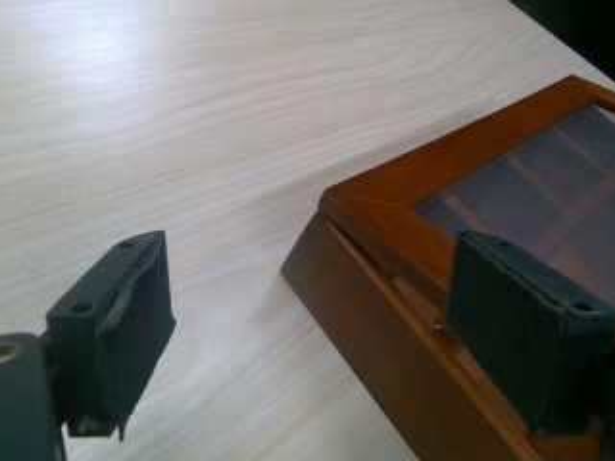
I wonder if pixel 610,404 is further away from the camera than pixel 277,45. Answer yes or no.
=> No.
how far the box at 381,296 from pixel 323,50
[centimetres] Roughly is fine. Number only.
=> 25
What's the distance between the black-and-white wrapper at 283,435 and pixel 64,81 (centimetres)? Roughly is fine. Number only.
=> Not visible.
